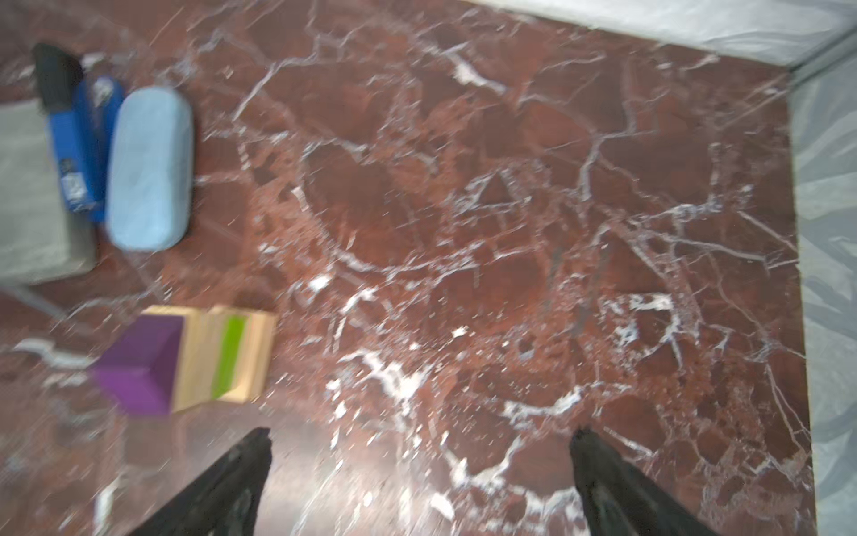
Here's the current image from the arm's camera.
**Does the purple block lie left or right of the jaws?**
left

